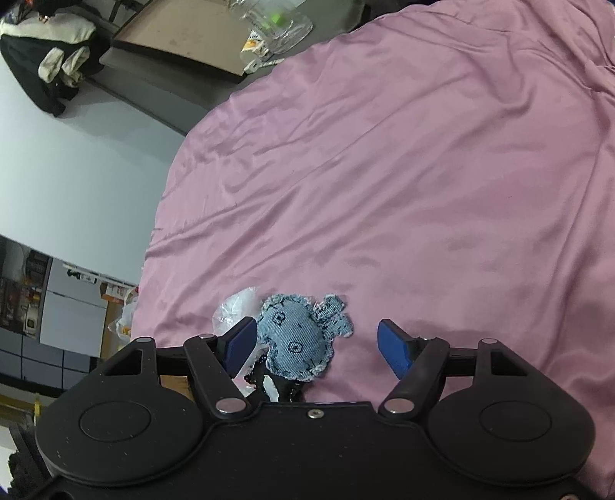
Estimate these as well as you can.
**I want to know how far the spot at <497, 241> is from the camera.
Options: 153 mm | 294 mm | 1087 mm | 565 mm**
153 mm

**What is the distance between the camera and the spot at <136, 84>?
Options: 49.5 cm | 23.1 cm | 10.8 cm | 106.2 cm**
106.2 cm

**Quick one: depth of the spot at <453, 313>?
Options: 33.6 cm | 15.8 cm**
15.8 cm

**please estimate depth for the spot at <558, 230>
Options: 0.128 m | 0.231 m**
0.128 m

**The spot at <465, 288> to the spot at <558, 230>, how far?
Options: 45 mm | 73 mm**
73 mm

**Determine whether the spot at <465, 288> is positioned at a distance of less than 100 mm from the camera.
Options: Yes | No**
No

